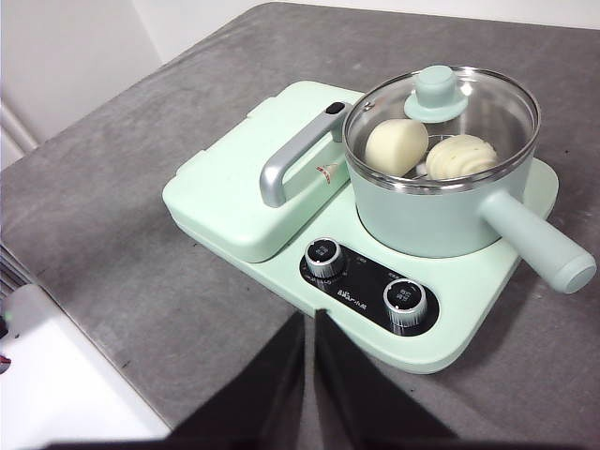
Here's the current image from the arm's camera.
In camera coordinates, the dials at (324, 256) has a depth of 37.4 cm.
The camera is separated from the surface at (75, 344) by 46.1 cm.
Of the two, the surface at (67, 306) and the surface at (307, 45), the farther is the surface at (307, 45).
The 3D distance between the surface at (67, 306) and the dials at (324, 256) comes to 33.2 cm.
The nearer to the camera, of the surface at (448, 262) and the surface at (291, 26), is the surface at (448, 262).
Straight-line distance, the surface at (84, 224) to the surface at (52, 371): 22.5 cm.
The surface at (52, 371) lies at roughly 44.3 cm from the camera.
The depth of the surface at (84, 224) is 60.0 cm.
